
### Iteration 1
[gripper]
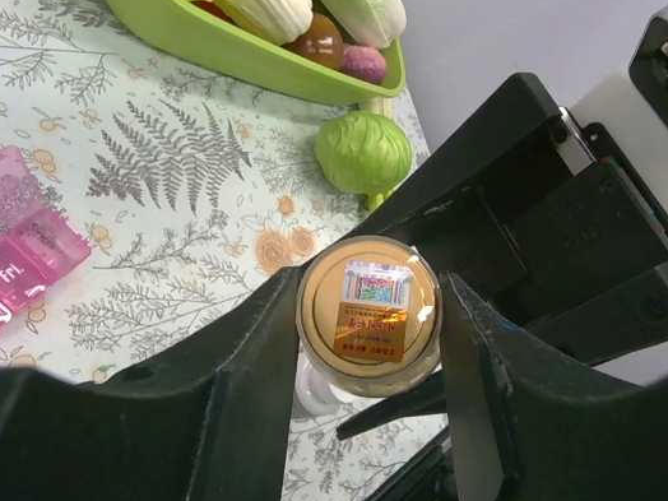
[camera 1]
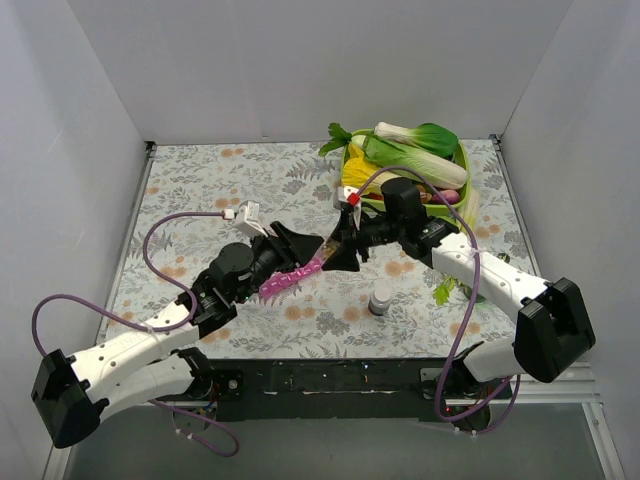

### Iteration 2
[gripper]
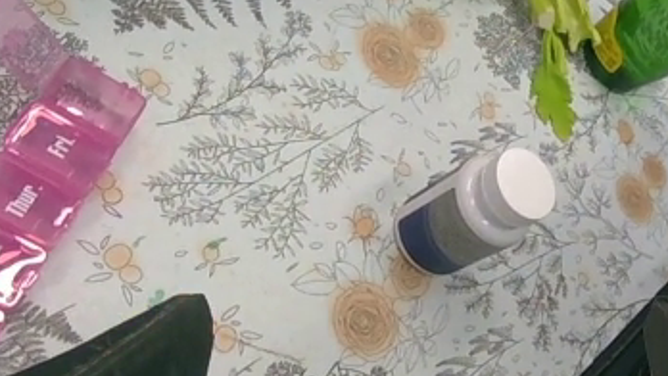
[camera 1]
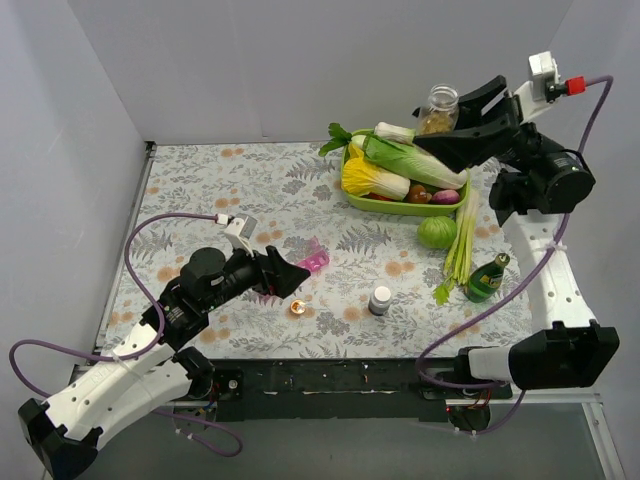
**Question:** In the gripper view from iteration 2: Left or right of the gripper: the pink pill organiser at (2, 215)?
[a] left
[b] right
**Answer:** a

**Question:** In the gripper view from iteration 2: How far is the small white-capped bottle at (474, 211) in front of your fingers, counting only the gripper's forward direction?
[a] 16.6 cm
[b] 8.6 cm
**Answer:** a

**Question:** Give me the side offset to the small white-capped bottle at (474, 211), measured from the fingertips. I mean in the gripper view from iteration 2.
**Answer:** 2.0 cm to the right

